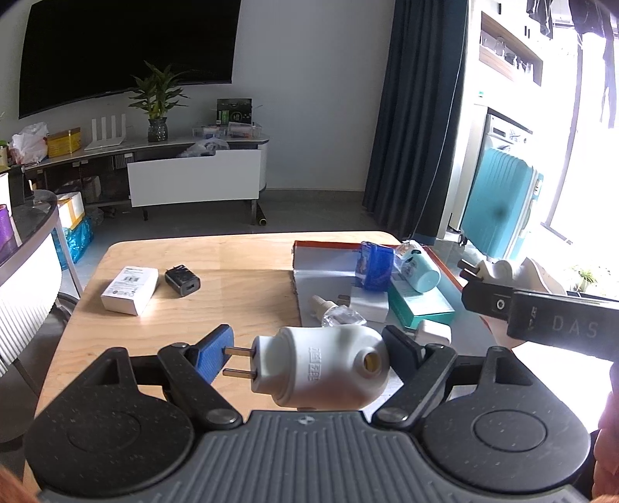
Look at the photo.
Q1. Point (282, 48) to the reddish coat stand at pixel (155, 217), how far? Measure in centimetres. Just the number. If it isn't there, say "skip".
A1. skip

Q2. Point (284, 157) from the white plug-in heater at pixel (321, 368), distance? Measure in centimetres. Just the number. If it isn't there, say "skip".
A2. 162.4

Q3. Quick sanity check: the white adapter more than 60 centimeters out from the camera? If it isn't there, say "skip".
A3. No

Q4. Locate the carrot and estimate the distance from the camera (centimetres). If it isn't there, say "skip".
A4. skip

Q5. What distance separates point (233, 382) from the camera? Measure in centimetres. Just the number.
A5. 25.9

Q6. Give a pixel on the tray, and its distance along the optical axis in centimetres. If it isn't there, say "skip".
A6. (309, 247), 42.4 centimeters

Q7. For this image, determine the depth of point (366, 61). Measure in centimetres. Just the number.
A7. 133.9

